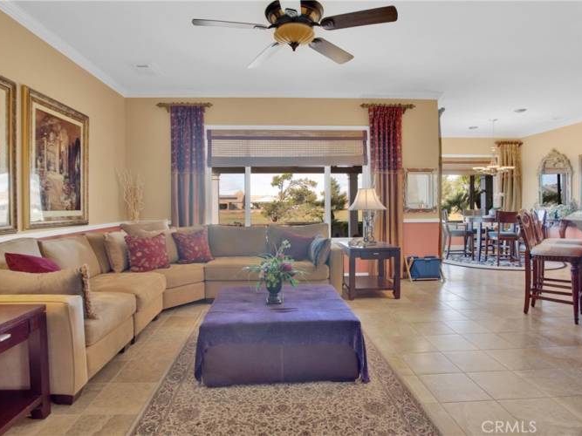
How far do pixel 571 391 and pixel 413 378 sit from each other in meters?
0.95

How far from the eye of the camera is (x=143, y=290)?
315cm

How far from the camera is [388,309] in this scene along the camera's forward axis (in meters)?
3.94

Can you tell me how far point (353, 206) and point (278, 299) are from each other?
216cm

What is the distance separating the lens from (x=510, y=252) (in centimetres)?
690

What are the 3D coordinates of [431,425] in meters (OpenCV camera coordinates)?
(0.74, 1.09, 1.84)

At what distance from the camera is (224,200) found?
574 cm

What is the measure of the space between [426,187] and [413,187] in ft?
0.72

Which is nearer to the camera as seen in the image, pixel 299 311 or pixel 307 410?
pixel 307 410

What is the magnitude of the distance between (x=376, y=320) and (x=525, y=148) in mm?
7447

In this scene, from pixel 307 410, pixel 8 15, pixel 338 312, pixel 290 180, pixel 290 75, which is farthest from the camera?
pixel 290 180

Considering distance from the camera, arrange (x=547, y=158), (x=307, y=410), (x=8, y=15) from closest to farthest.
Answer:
(x=307, y=410) → (x=8, y=15) → (x=547, y=158)

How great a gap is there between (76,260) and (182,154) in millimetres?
2528

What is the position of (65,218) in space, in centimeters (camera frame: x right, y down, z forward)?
(-248, 0, 394)

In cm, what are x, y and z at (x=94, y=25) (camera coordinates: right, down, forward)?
(-191, -187, 349)

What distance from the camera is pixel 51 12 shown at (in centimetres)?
325

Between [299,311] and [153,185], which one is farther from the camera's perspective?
[153,185]

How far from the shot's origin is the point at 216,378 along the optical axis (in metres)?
2.28

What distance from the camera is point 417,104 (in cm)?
563

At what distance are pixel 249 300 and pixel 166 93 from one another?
156 inches

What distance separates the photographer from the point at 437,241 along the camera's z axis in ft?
19.0

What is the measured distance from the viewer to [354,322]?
230 centimetres

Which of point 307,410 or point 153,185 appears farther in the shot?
point 153,185
